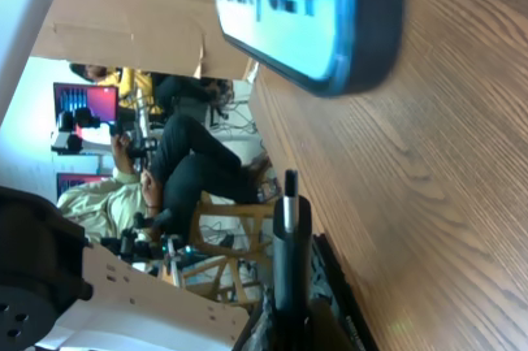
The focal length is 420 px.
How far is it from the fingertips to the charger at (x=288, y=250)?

2 cm.

